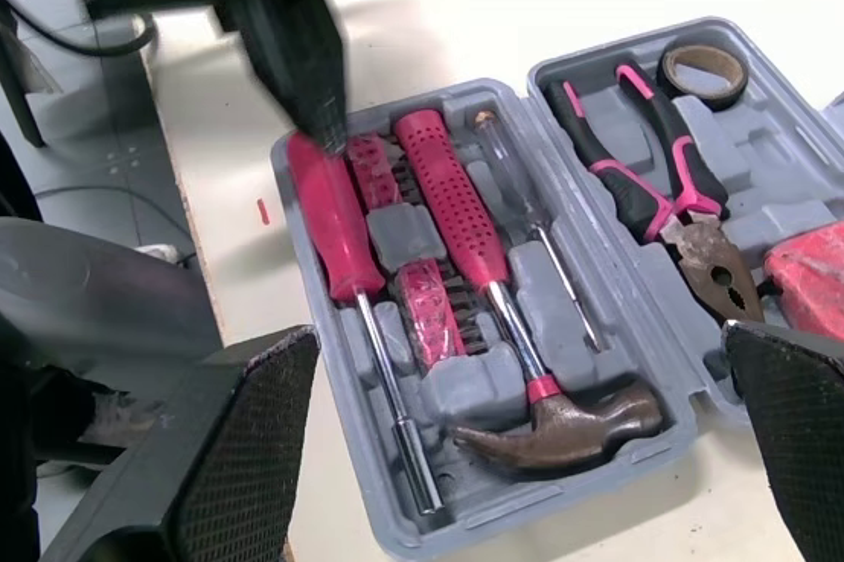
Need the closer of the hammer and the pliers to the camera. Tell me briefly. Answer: That would be the hammer.
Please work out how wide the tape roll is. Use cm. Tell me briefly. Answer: That'd be about 4.4 cm.
